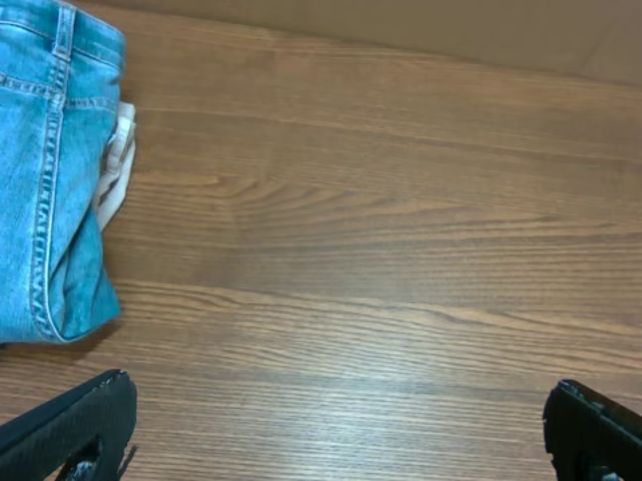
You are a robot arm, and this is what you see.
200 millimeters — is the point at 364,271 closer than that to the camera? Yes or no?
no

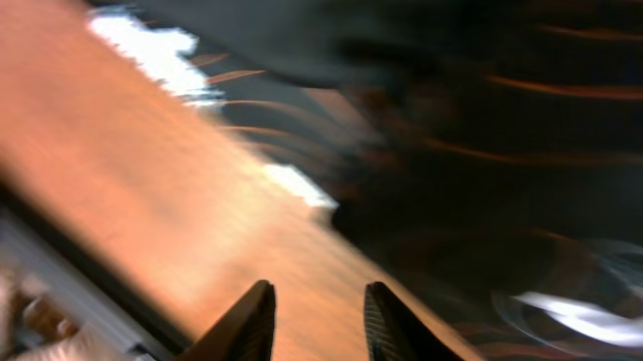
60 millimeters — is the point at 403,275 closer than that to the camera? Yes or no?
no

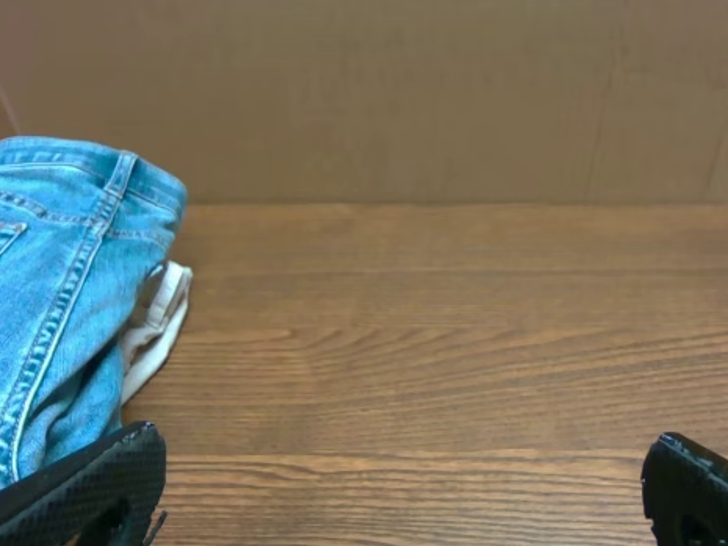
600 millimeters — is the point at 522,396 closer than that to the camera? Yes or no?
yes

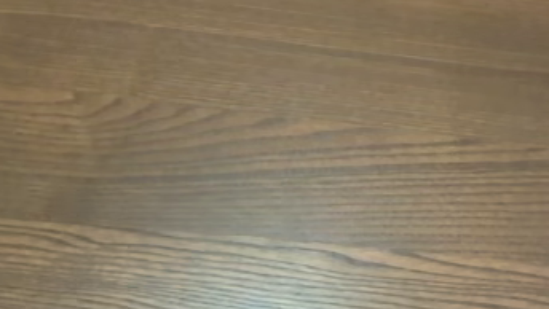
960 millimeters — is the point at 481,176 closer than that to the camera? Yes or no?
yes

